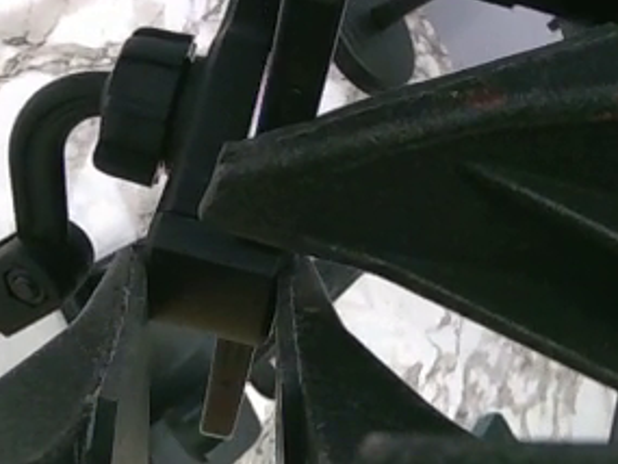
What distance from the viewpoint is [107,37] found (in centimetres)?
44.5

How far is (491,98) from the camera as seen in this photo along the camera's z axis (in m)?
0.105

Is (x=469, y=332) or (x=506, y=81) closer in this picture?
(x=506, y=81)

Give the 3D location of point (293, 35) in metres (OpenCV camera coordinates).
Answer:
(-0.002, -0.024, 0.103)

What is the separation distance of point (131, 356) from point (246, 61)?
2.56 inches

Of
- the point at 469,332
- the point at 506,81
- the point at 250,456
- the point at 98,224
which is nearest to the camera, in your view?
the point at 250,456

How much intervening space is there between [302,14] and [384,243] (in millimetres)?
38

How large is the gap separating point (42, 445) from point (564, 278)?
84 mm

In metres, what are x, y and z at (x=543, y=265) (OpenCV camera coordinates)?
(0.034, 0.005, 0.127)

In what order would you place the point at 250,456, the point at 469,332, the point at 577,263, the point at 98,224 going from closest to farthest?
the point at 250,456, the point at 577,263, the point at 98,224, the point at 469,332

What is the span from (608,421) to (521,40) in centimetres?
34.1

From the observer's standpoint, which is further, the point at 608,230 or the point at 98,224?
the point at 98,224

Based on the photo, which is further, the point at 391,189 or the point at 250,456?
the point at 391,189

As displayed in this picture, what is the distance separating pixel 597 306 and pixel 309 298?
0.045 m

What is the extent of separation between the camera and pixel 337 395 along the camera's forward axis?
0.284 feet

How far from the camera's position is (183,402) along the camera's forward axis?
85 millimetres

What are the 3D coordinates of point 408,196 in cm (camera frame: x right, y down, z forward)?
(1.3, -0.5, 11.6)

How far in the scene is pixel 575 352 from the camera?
0.129 meters

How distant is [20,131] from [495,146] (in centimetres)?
10.1

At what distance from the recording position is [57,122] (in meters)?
0.165

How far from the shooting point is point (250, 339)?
0.339 feet

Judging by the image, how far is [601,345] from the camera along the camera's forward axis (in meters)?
0.130

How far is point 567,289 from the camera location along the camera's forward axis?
0.427 feet
